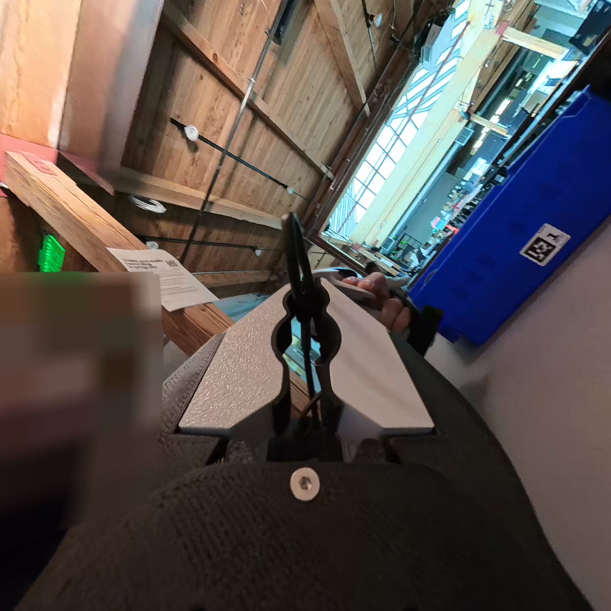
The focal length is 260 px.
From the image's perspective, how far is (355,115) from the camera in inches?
195.22

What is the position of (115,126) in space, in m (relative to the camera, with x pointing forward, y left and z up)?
(1.312, 0.970, 0.915)

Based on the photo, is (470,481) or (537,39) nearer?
(470,481)

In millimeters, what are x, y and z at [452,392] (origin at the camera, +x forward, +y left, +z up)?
(72, -41, -25)

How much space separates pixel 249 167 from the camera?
3606mm

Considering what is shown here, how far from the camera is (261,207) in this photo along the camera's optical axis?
173.61 inches

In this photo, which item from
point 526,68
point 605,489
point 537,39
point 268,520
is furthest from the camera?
point 526,68

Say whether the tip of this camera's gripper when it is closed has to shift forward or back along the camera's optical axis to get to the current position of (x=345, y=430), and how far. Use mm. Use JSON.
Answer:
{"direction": "back", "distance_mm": 81}

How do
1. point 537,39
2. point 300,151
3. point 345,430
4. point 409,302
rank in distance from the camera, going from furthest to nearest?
point 537,39, point 300,151, point 409,302, point 345,430

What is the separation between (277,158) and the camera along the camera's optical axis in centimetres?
395.4

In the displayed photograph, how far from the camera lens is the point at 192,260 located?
12.753ft

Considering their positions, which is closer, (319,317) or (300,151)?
(319,317)

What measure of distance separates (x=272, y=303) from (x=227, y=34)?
3447 millimetres

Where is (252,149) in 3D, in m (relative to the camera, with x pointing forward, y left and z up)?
(3.447, 0.717, 2.099)

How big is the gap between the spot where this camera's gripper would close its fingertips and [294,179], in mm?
5033

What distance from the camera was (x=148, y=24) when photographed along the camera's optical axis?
1.14 metres

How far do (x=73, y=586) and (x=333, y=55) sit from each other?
16.436 feet

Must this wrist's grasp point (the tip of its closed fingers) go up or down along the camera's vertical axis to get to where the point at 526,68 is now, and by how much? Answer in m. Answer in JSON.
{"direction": "up", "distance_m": 4.438}

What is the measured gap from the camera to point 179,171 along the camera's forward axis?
2824mm

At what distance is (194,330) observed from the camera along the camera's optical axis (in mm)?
1027

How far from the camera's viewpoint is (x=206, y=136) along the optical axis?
2.84m

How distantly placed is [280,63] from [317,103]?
3.608ft

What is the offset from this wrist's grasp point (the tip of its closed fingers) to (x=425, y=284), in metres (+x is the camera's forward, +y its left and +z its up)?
(0.180, -0.156, 0.013)

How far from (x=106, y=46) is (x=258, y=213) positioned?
9.444 ft

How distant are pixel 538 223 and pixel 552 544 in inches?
12.04

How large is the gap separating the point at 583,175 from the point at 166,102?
10.096ft

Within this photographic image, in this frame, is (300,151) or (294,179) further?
(294,179)
